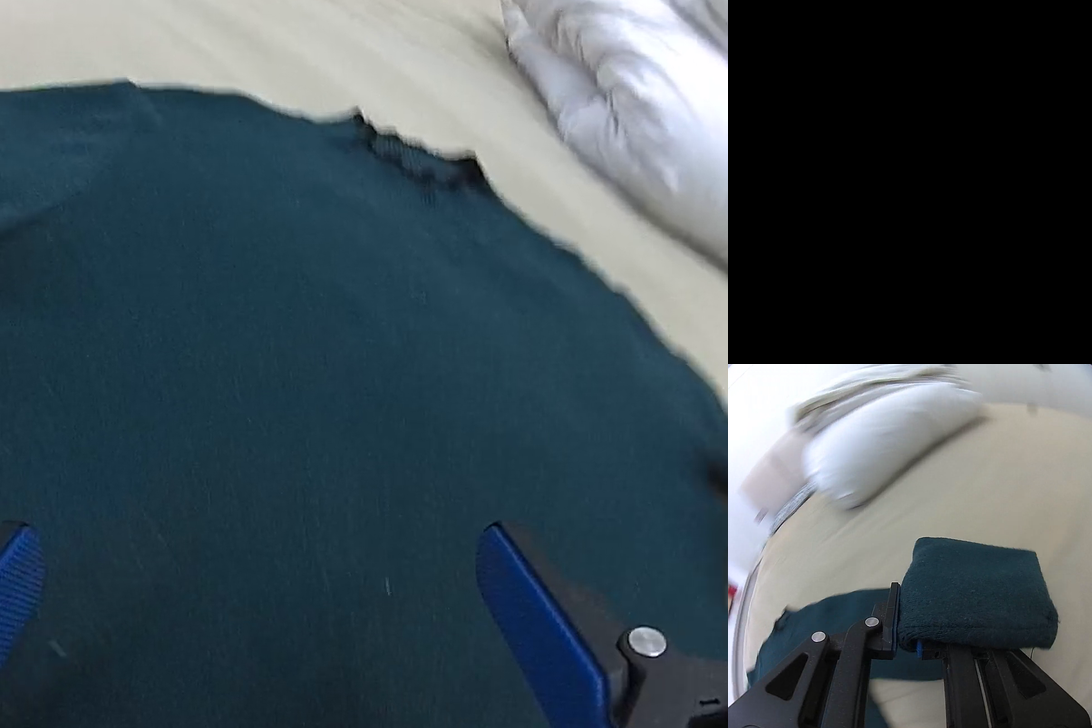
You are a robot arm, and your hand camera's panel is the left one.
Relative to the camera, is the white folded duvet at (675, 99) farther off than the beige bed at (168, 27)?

Yes.

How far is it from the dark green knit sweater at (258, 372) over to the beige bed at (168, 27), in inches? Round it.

Roughly 11 in in a straight line.

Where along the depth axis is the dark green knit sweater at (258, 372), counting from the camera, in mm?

The camera is 177 mm from the dark green knit sweater at (258, 372).

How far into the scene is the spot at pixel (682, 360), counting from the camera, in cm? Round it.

39 cm or so.

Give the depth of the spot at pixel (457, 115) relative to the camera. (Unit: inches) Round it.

Roughly 18 in.

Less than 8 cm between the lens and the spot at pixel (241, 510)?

No.

